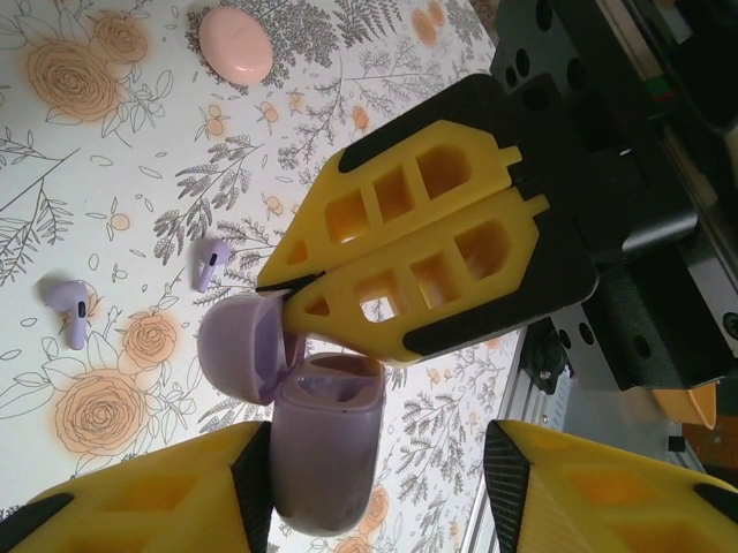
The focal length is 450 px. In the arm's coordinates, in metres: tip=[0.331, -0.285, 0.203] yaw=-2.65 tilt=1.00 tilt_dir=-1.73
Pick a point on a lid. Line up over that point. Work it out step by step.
Lid: at (247, 354)
Where the gripper would land: (129, 422)
Gap right in the image: about -0.028 m (measured in the arm's xy plane; from this camera angle, the point appears right of the landing spot)
Gap up in the image: about 0.017 m
Image right, in the arm's axes = (cos(yaw), sin(yaw)) = (cos(-2.65), sin(-2.65)) = (-0.882, -0.472)
Image up, in the arm's axes = (-sin(yaw), cos(yaw)) = (0.472, -0.882)
Move = gap right * image right + gap up * image up = -0.028 * (-0.882, -0.472) + 0.017 * (0.472, -0.882) = (0.033, -0.002) m
New position = tip + move = (0.331, -0.285) + (0.033, -0.002) = (0.364, -0.287) m
Distance to move = sqrt(0.033^2 + (-0.002)^2) = 0.033 m
Lined up to begin with (within 0.02 m)? 0.033 >= 0.02, so no
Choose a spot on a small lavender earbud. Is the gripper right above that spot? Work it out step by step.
Small lavender earbud: at (65, 296)
Where the gripper would land: (129, 422)
Gap right in the image: about -0.038 m
Gap up in the image: about 0.058 m
Image right, in the arm's axes = (cos(yaw), sin(yaw)) = (cos(-2.65), sin(-2.65)) = (-0.882, -0.472)
Image up, in the arm's axes = (-sin(yaw), cos(yaw)) = (0.472, -0.882)
Move = gap right * image right + gap up * image up = -0.038 * (-0.882, -0.472) + 0.058 * (0.472, -0.882) = (0.061, -0.033) m
New position = tip + move = (0.331, -0.285) + (0.061, -0.033) = (0.392, -0.318) m
Distance to move = sqrt(0.061^2 + (-0.033)^2) = 0.069 m
Lined up (within 0.02 m)? 0.069 >= 0.02, so no
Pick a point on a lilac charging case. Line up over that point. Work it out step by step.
Lilac charging case: at (318, 449)
Where the gripper would land: (129, 422)
Gap right in the image: about -0.019 m (measured in the arm's xy plane; from this camera angle, the point appears right of the landing spot)
Gap up in the image: about 0.000 m
Image right, in the arm's axes = (cos(yaw), sin(yaw)) = (cos(-2.65), sin(-2.65)) = (-0.882, -0.472)
Image up, in the arm's axes = (-sin(yaw), cos(yaw)) = (0.472, -0.882)
Move = gap right * image right + gap up * image up = -0.019 * (-0.882, -0.472) + 0.000 * (0.472, -0.882) = (0.017, 0.009) m
New position = tip + move = (0.331, -0.285) + (0.017, 0.009) = (0.348, -0.276) m
Distance to move = sqrt(0.017^2 + 0.009^2) = 0.019 m
Lined up to begin with (within 0.02 m)? 0.019 < 0.02, so yes
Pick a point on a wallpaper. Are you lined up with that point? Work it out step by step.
Wallpaper: at (136, 156)
Where the gripper would land: (129, 422)
Gap right in the image: about -0.017 m
Gap up in the image: about 0.144 m
Image right, in the arm's axes = (cos(yaw), sin(yaw)) = (cos(-2.65), sin(-2.65)) = (-0.882, -0.472)
Image up, in the arm's axes = (-sin(yaw), cos(yaw)) = (0.472, -0.882)
Move = gap right * image right + gap up * image up = -0.017 * (-0.882, -0.472) + 0.144 * (0.472, -0.882) = (0.083, -0.119) m
New position = tip + move = (0.331, -0.285) + (0.083, -0.119) = (0.414, -0.404) m
Distance to move = sqrt(0.083^2 + (-0.119)^2) = 0.145 m
Lined up (within 0.02 m)? 0.145 >= 0.02, so no
